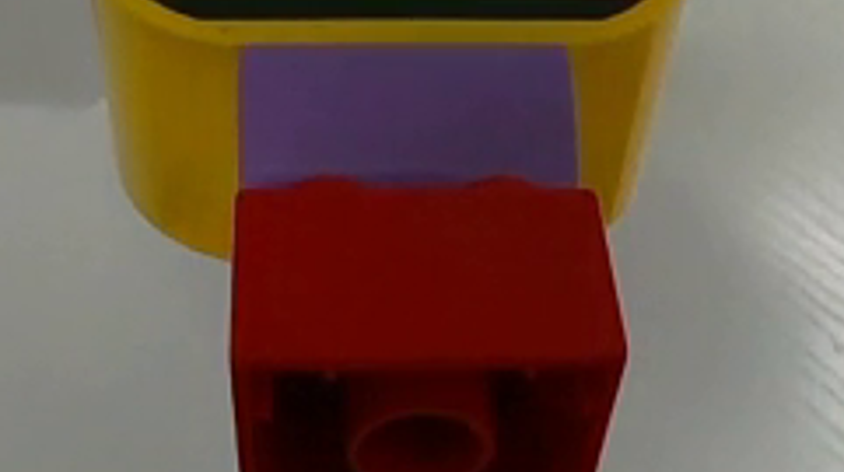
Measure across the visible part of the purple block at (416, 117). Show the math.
True span ≈ 3.1 cm
Edge pixels: (239, 117), (576, 117)
Apparent span = 576 − 239 = 337 px
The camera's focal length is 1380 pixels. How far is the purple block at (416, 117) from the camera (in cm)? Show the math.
Distance = focal length × true span ÷ apparent span = 1380 × 3.1 ÷ 337 = 12.7 cm
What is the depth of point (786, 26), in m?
0.277
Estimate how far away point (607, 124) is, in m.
0.141
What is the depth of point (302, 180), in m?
0.123
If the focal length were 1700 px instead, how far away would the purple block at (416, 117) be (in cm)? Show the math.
Distance = focal length × true span ÷ apparent span = 1700 × 3.1 ÷ 337 = 15.6 cm
